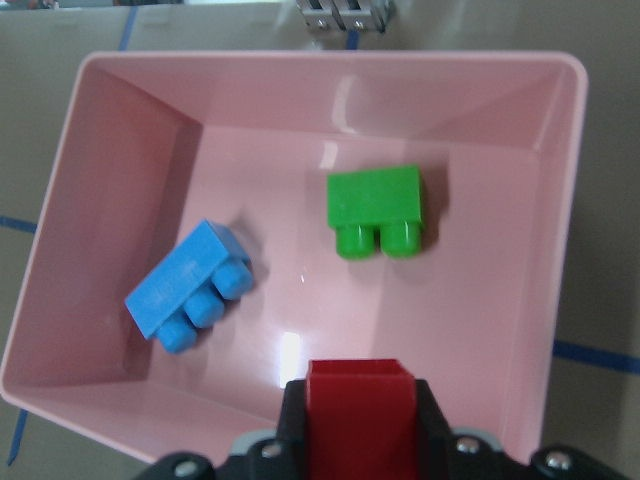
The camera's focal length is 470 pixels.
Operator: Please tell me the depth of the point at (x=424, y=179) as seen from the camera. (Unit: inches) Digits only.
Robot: 13.1
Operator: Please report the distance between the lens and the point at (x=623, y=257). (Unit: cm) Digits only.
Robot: 28.4
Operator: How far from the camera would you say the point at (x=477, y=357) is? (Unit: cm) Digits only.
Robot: 30.2
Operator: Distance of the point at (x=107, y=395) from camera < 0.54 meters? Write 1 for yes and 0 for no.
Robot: 1
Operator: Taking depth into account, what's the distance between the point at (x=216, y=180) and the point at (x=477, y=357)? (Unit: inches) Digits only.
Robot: 9.7
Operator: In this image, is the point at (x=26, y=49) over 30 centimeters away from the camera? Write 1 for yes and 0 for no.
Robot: 1
